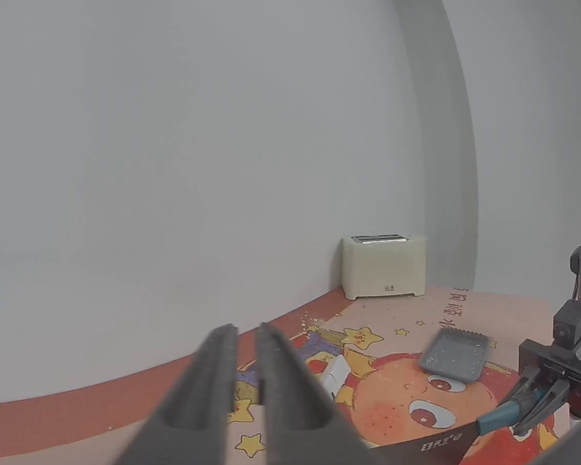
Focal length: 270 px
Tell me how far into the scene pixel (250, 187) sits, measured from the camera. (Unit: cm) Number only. 56.7
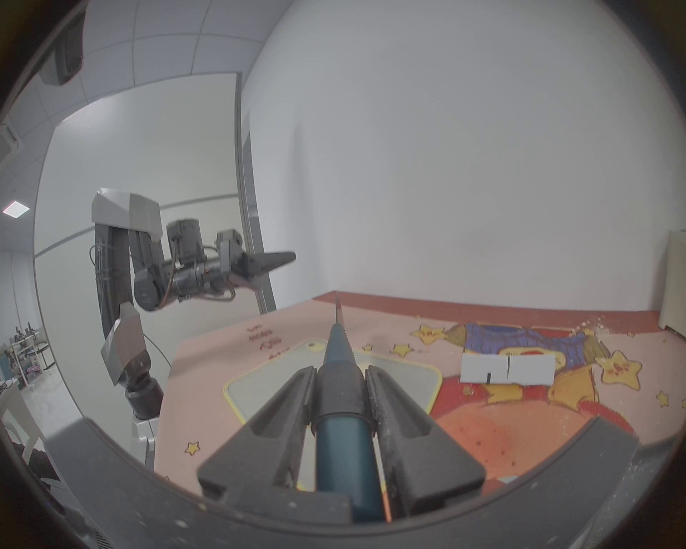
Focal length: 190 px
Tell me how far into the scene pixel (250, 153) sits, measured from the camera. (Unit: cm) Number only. 130.9
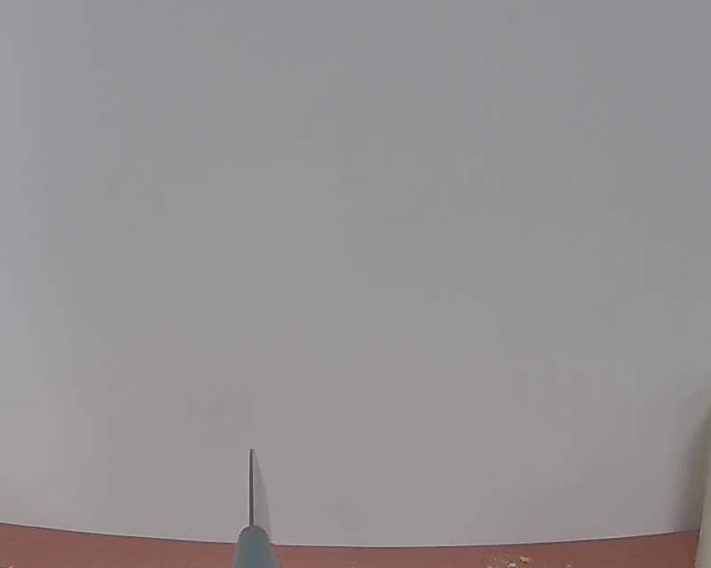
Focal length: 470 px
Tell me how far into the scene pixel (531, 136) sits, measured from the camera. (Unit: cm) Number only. 44.0
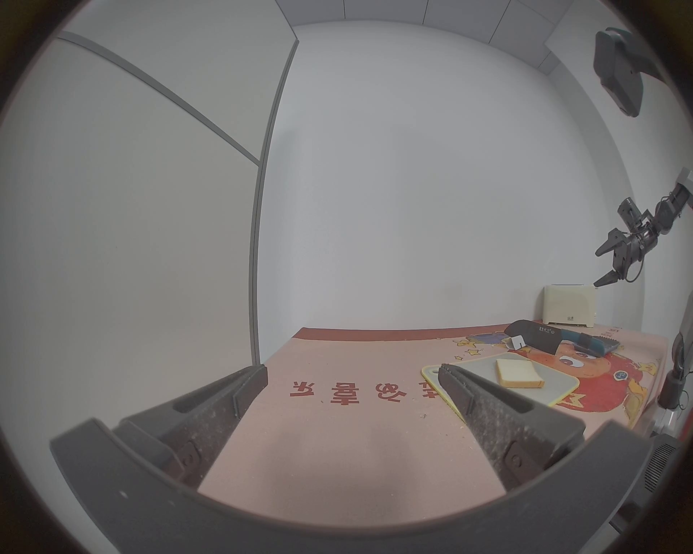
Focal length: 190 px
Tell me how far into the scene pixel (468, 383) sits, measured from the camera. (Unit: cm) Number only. 6.9
